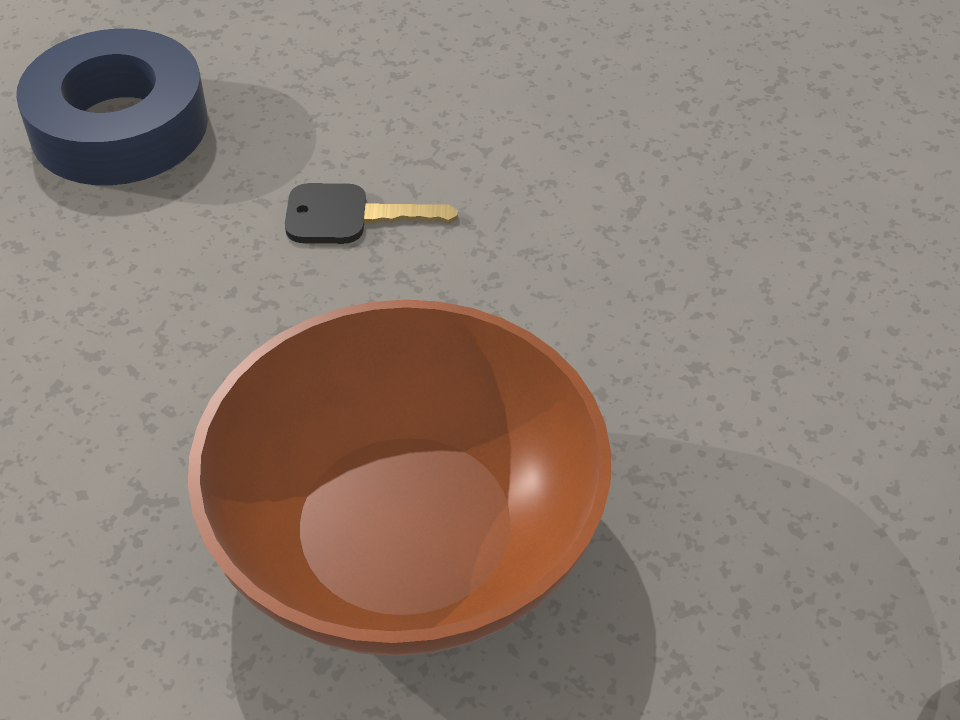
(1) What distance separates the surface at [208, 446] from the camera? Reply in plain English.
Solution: Maybe 0.351 meters.
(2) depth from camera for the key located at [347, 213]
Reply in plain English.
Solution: The key located at [347, 213] sits about 0.450 meters away.
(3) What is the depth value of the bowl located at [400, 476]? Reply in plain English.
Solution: 0.380 meters, roughly.
